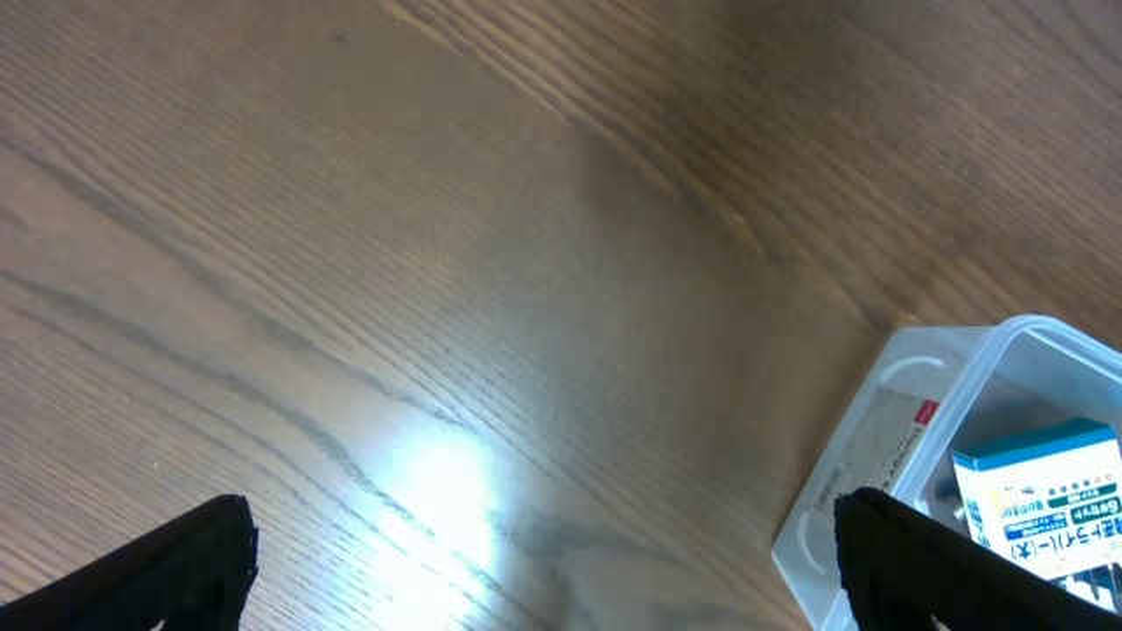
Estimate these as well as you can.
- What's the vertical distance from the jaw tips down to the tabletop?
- About 25 cm
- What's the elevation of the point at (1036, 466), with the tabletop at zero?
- About 4 cm
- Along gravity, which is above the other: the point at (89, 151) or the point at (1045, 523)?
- The point at (1045, 523)
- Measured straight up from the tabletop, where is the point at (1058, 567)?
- About 4 cm
